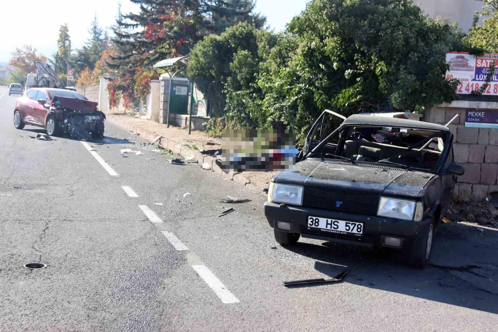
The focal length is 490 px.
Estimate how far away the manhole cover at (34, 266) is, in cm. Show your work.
Edge pixels: (24, 266), (47, 265)
True span ≈ 21.6 cm
Span in the image = √((47 - 24)² + (266 - 265)²) = 23 px
Distance from the camera = focal length · true span / span in the image = 490 · 21.6 / 23 = 460.2 cm
